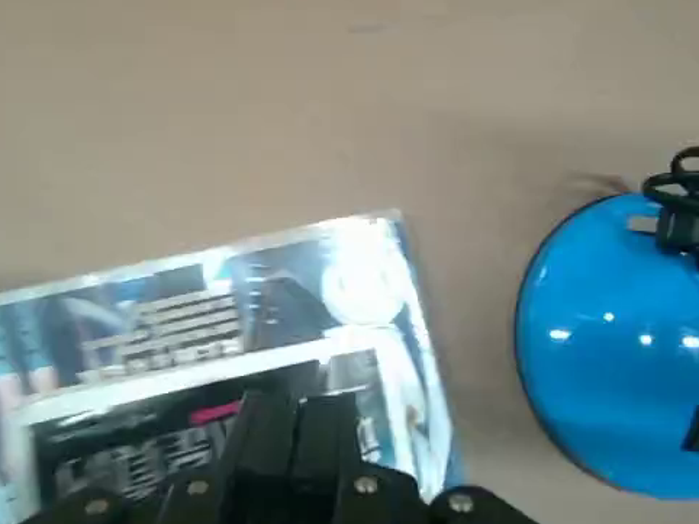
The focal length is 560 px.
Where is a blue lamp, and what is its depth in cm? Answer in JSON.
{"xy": [654, 330], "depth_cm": 24.0}
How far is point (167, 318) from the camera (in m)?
0.222
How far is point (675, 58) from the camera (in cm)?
27.8
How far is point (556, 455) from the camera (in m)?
0.242
